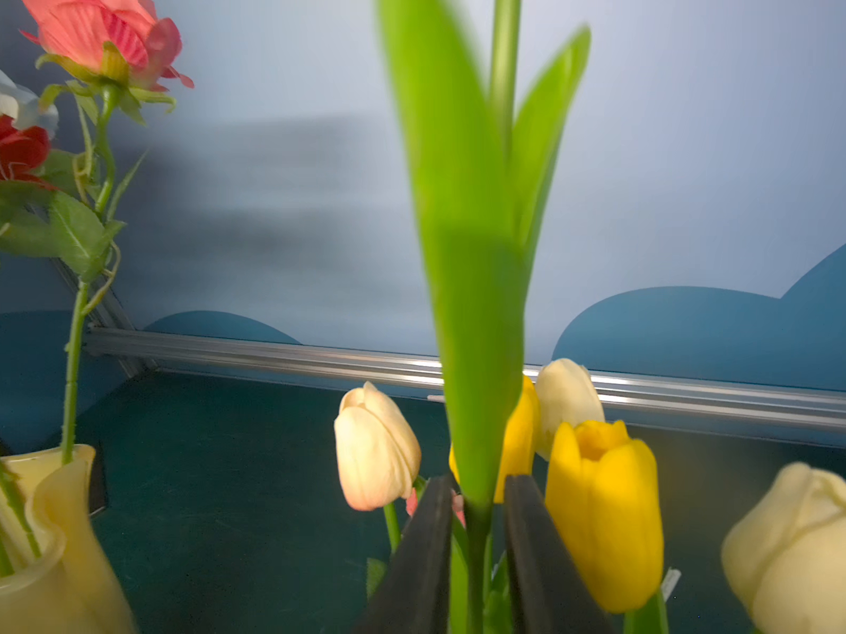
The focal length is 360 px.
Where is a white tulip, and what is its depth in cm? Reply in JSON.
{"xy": [820, 548], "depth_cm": 9.1}
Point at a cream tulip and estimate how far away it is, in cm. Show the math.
Pixel: (375, 438)
Endpoints: (337, 457), (412, 431)
Size in the image = √((412 − 337)² + (457 − 431)²) = 79 px
Physical size ≈ 3.1 cm
Distance from the camera = focal length × physical size ÷ size in the image = 360 × 3.1 ÷ 79 = 14.1 cm
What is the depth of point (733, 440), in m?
0.469
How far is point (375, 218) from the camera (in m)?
0.449
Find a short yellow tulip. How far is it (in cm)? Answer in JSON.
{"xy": [601, 480], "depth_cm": 10.0}
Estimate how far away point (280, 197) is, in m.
0.467
